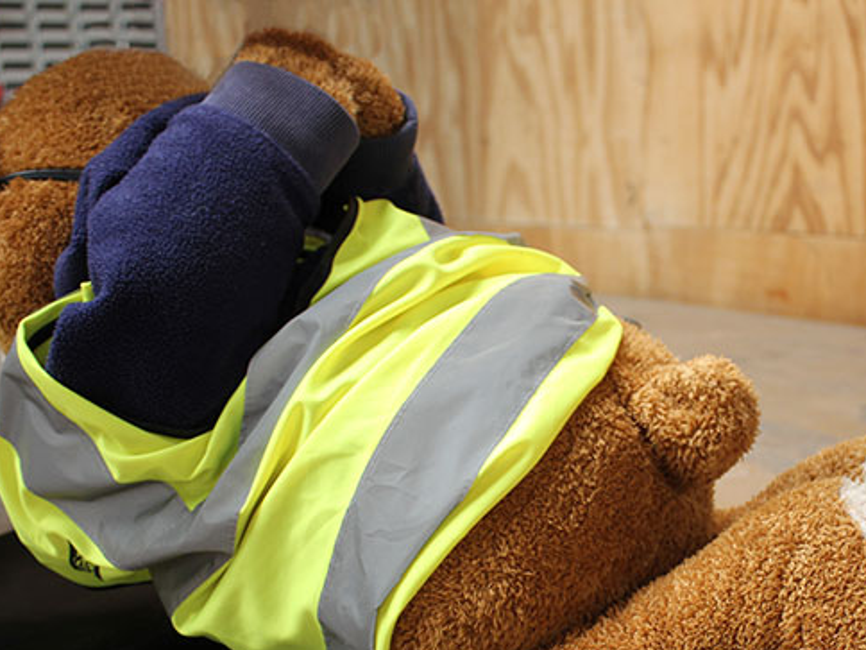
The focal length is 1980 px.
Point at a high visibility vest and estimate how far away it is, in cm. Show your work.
Location: (317, 448)
Edge pixels: (49, 566), (612, 319)
Size in the image = sqrt((612 - 49)**2 + (566 - 319)**2) = 615 px
Actual size ~ 37.1 cm
Depth = focal length * actual size / size in the image = 1980 * 37.1 / 615 = 119.4 cm
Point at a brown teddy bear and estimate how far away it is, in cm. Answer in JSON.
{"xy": [439, 443], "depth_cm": 115.8}
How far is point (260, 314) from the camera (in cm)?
122.1
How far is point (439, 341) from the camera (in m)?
1.19
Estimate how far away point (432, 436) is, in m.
1.16
